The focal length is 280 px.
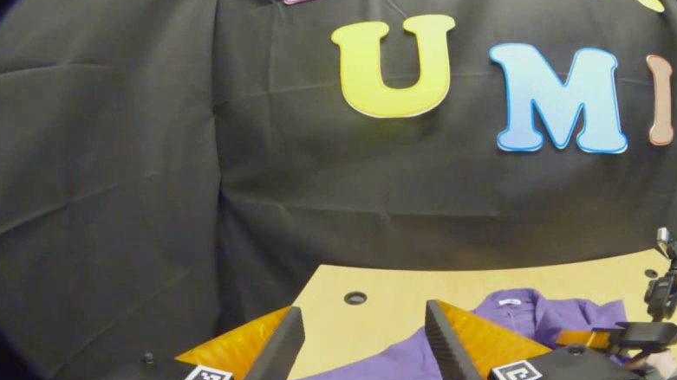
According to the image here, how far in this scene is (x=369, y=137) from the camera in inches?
32.57

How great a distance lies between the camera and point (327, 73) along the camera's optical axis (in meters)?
0.85

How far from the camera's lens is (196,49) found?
0.94 m

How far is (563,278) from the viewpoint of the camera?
58.5 centimetres

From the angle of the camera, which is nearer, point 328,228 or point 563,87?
point 563,87

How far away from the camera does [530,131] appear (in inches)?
24.67

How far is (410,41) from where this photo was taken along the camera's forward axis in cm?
72.9

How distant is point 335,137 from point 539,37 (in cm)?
76.9

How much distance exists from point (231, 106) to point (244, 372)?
1.12 m

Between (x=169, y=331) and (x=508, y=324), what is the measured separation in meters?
1.06

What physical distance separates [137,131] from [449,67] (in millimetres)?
1045

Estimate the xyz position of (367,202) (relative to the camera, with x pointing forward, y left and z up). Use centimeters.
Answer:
(87.2, -9.3, -4.4)

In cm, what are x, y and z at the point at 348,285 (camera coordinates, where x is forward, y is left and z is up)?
(75.1, -2.6, -31.0)

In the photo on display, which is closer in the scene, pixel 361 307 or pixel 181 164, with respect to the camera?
pixel 361 307

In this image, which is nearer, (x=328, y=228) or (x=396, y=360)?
(x=396, y=360)

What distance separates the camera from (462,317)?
0.12m

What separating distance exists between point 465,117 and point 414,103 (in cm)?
15.6

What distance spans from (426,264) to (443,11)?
93.7 cm

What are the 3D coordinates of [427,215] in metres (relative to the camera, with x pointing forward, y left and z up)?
(0.800, -0.268, -0.087)

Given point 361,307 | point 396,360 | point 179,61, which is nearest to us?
point 396,360

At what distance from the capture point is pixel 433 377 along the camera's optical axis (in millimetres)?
378

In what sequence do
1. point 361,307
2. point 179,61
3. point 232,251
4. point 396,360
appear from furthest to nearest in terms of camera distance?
point 232,251
point 179,61
point 361,307
point 396,360

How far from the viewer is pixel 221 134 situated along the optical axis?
1077mm
